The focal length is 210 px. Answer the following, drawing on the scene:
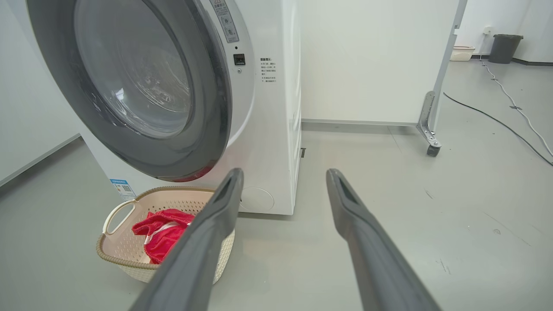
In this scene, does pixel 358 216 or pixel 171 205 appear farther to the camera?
pixel 171 205

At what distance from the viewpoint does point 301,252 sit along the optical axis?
543 mm

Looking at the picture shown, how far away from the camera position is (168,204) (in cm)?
59.1

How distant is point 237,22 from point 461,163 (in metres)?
0.934

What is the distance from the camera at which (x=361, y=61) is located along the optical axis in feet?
2.768

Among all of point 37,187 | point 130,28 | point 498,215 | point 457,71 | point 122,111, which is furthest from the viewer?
point 457,71

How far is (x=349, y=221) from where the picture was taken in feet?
0.254

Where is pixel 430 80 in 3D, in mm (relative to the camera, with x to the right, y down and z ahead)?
(621, -293, 830)

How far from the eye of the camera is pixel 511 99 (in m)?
1.271

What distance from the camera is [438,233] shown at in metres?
0.560

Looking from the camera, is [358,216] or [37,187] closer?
[358,216]

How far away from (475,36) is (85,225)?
3547mm

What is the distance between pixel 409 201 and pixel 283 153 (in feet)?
1.532

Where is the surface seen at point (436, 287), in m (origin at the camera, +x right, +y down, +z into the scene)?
(0.355, 0.290, 0.450)

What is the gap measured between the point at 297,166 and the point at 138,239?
509 millimetres

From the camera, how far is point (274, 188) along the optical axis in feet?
1.819

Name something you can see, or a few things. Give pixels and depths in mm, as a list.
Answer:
- dark bin (505, 47): 2035 mm
- door (212, 108): 321 mm

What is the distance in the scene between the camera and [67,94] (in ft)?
1.457
